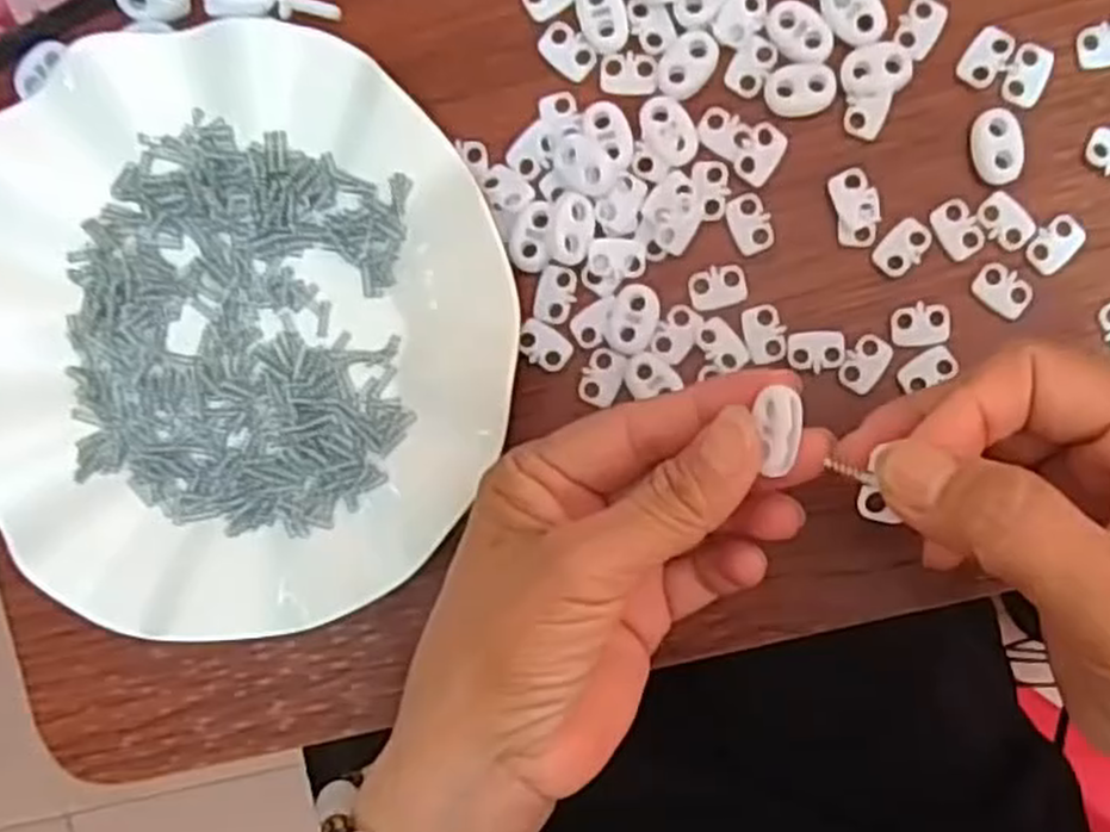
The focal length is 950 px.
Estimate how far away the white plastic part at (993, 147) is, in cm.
30.3
